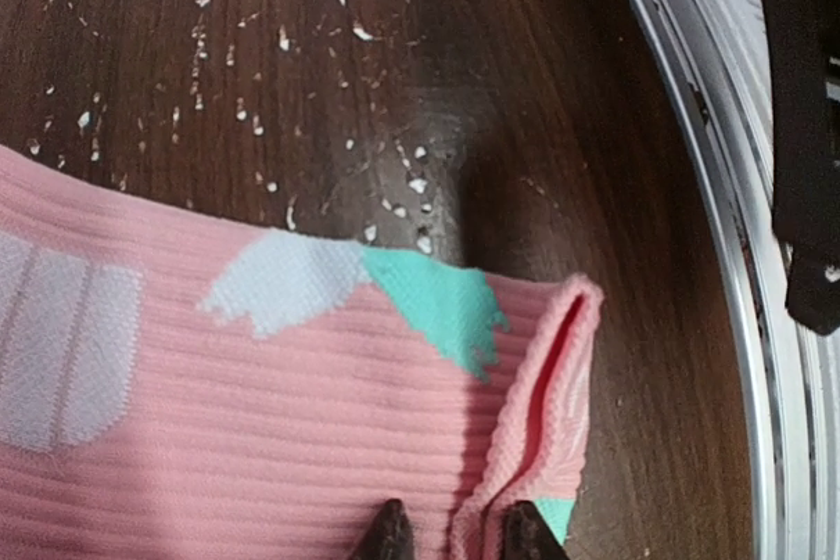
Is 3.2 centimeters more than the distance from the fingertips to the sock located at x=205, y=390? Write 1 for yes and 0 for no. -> 0
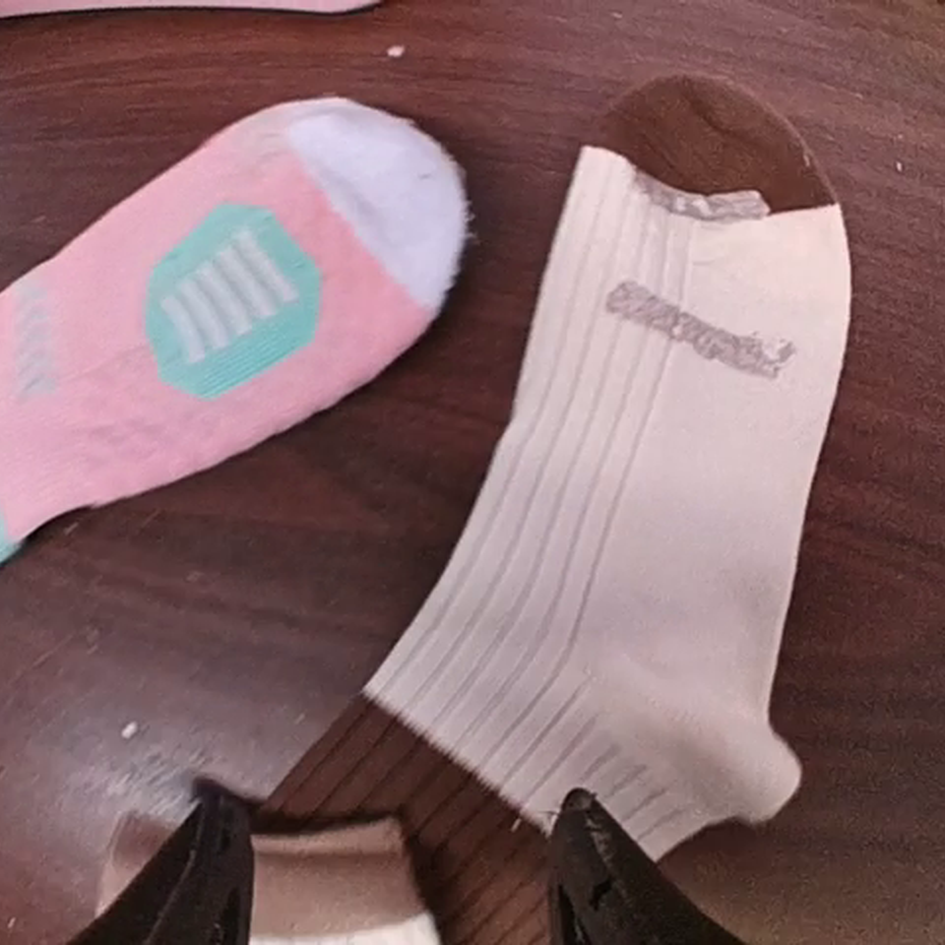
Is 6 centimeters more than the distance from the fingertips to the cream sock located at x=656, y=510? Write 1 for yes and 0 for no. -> 0
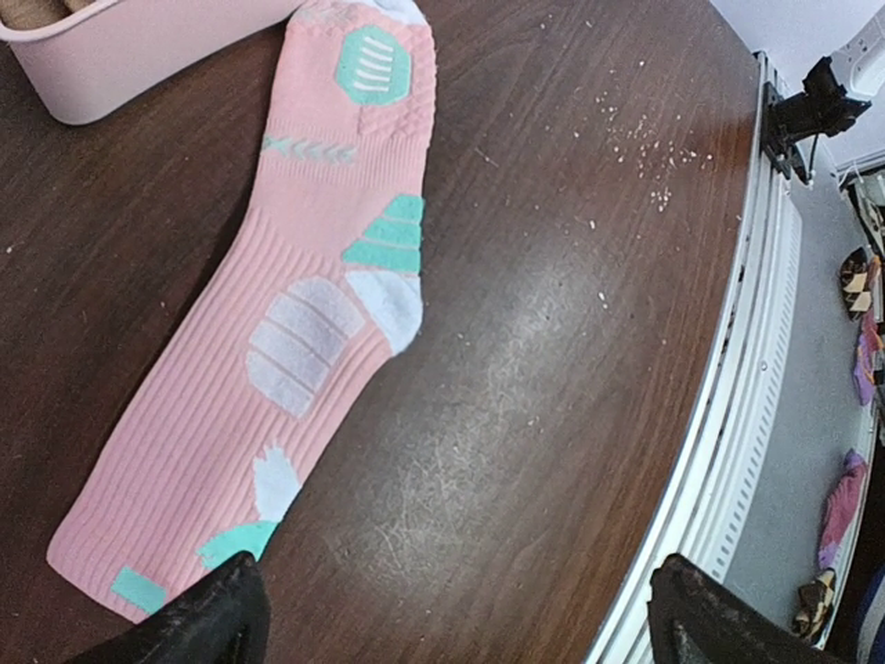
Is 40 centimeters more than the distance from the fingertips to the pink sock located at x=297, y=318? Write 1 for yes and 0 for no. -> 1
